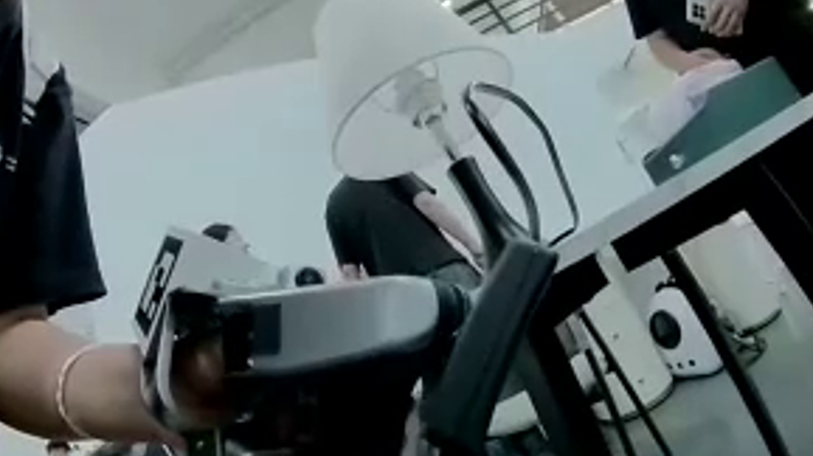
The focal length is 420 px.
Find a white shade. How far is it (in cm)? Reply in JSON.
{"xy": [383, 38], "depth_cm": 36.8}
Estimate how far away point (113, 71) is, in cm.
473.8
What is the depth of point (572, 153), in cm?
235.2
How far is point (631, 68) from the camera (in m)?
4.788
